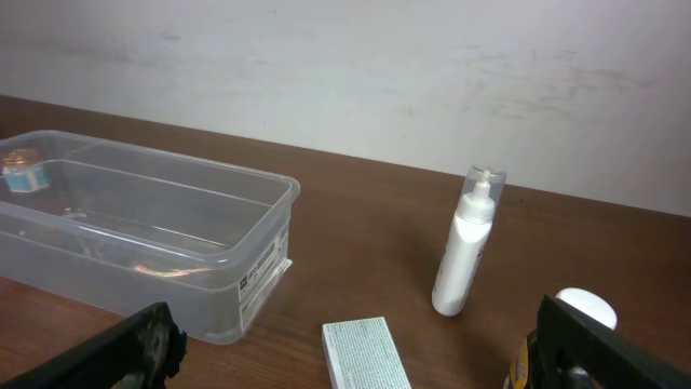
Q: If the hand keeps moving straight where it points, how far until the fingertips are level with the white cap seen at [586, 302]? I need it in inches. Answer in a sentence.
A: The white cap seen at [586, 302] is 3.2 inches ahead.
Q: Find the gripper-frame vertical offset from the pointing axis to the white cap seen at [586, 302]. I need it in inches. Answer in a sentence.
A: The gripper's vertical error to the white cap seen at [586, 302], expressed in its own frame, is 2.6 inches down.
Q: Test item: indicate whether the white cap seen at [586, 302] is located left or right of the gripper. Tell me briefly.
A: From what I can see, right.
